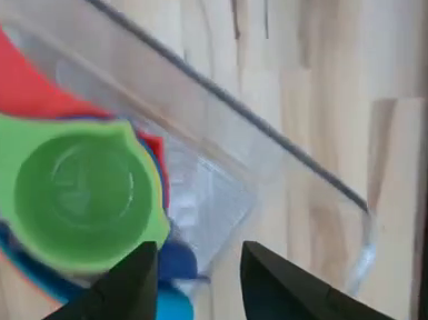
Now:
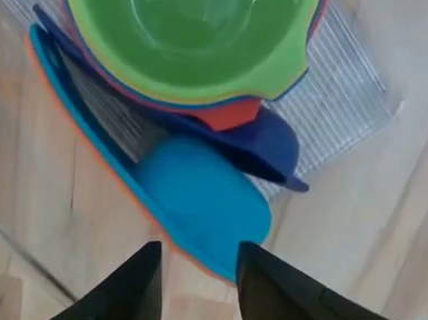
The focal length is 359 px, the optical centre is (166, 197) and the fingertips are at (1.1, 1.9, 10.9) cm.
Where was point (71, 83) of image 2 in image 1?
[28, 258]
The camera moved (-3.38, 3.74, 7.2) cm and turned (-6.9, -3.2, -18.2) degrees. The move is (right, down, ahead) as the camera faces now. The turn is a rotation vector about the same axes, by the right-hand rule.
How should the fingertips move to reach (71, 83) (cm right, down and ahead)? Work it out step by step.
In image 1: (28, 258)
Lens distortion: small
With the camera's turn undone = (28, 258) rotated by (6.9, 3.2, 18.2) degrees = (46, 173)
Shift in y = 173 − 83 = 90 px
Pixels from centre = 173 − 197 = -24 px
Depth = (focal length × move down − pixels from centre × move ahead) ÷ shift = (359 × 3.74 − (-24) × 7.2) ÷ 90 = (1342.66 − (-172.8)) ÷ 90 = 1515.46 ÷ 90 = 16.8 cm
Right of the camera = (x − centre x) × depth ÷ focal length = (71 − 166) × 16.8 ÷ 359 = -4.4 cm
Down from the camera = (y − centre y) × depth ÷ focal length = (83 − 197) × 16.8 ÷ 359 = -5.3 cm
From the fingertips = (right, down, depth) − fingertips = (-4.4, -5.3, 16.8) − (1.1, 1.9, 10.9) = (-5.5, -7.2, 5.9) cm
Between the fingers? no
